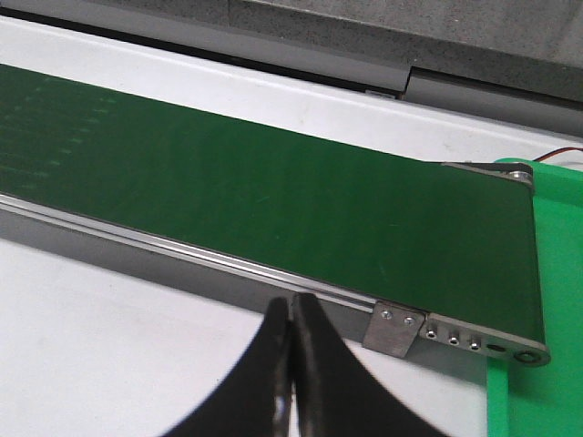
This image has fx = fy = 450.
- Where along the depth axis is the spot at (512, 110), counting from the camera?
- The spot at (512, 110) sits 53.0 cm from the camera.
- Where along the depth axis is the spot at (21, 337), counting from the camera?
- The spot at (21, 337) sits 33.7 cm from the camera.
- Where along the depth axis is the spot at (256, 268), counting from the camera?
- The spot at (256, 268) sits 31.4 cm from the camera.
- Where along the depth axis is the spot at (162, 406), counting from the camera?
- The spot at (162, 406) sits 31.2 cm from the camera.
